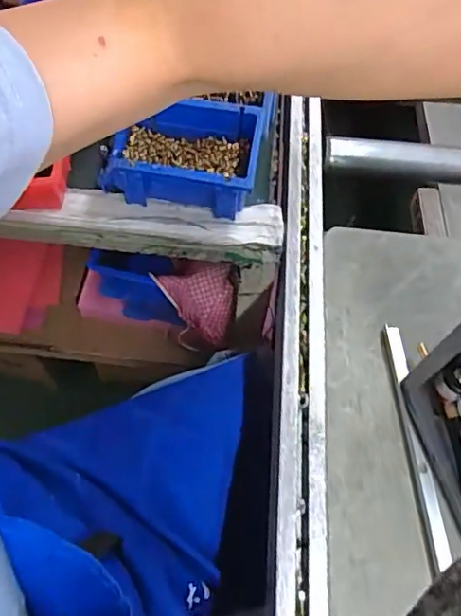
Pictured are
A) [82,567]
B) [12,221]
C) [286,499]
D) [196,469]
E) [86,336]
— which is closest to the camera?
[82,567]

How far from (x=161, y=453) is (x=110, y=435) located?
5.6 cm

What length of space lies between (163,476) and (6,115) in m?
0.460

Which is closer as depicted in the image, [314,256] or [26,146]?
[26,146]

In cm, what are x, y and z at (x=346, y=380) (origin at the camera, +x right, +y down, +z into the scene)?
(10.7, 5.9, 52.8)

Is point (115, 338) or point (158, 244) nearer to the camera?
point (158, 244)

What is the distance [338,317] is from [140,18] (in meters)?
0.383

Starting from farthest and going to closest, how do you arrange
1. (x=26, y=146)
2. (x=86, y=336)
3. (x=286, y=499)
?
(x=86, y=336)
(x=286, y=499)
(x=26, y=146)

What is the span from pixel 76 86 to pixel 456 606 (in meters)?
0.235

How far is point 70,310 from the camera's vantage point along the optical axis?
895 millimetres

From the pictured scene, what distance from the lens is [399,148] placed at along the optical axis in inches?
25.98

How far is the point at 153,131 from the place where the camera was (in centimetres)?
56.2

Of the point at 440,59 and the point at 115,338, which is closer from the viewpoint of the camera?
the point at 440,59

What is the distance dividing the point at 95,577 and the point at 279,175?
434 mm

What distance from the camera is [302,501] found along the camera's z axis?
1.617ft

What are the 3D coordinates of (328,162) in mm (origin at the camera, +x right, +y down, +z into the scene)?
(127, -194, 669)

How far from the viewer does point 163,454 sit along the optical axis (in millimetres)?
588

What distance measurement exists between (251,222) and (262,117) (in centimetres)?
11.1

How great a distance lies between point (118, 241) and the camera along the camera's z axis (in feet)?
1.829

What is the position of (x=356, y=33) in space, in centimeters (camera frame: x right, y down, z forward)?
(5.3, -11.6, 20.6)

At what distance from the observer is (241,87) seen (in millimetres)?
251

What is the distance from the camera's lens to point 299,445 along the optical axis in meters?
0.503

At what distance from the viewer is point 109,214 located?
0.553 m
